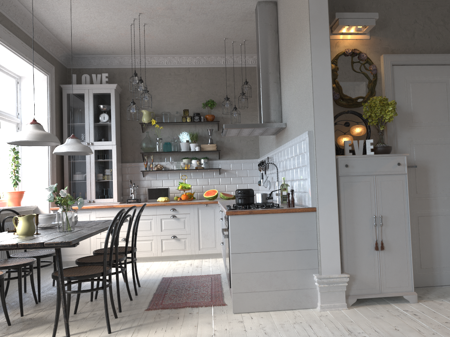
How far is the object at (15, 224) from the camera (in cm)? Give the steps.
Opposite edges: (20, 214), (16, 234)
Actual span ≈ 17.3 cm
Span in the image = √((20 - 16)² + (234 - 214)²) = 20 px
Focal length ≈ 390 px
Distance = focal length · actual span / span in the image = 390 · 17.3 / 20 = 337.4 cm
